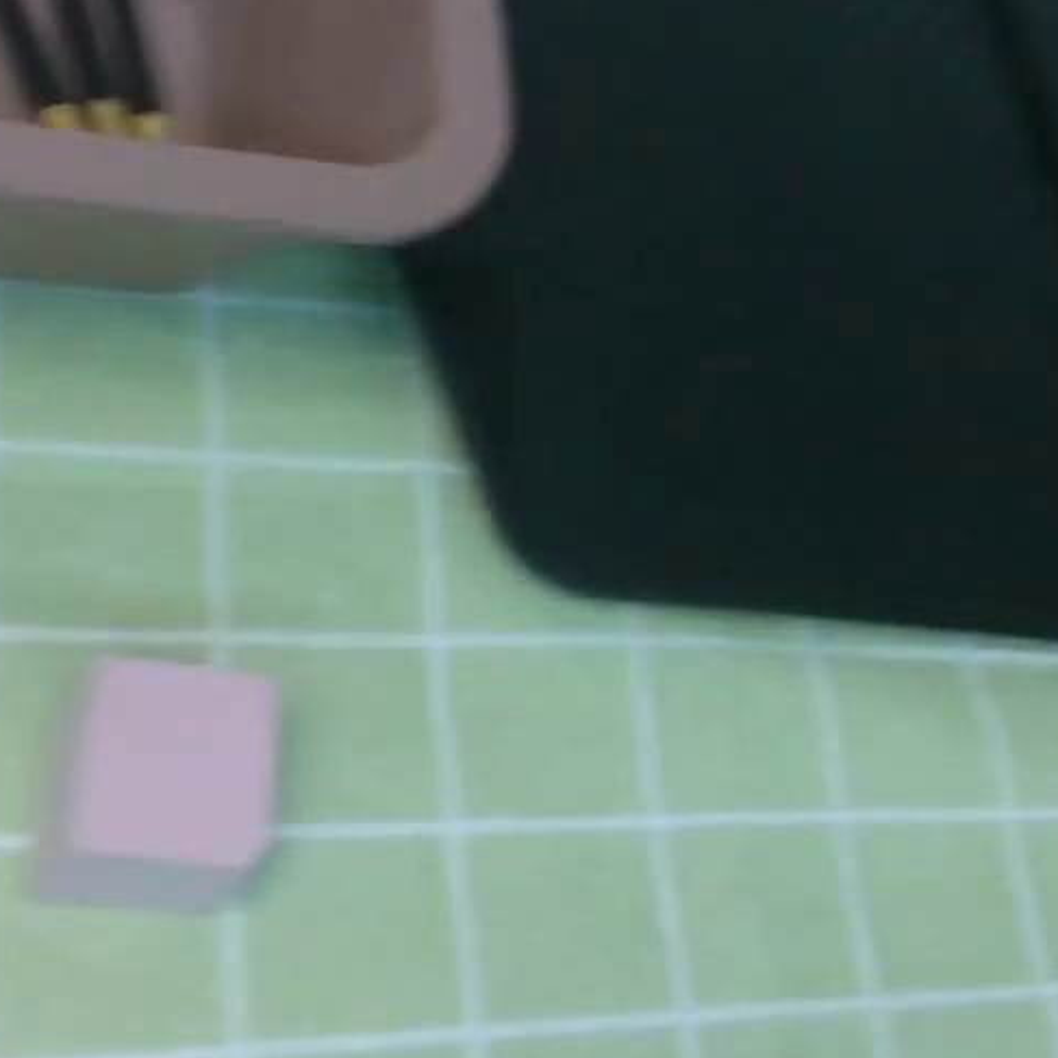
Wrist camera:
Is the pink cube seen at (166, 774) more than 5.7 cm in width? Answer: no
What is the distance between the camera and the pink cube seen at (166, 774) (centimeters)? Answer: 33.9 cm
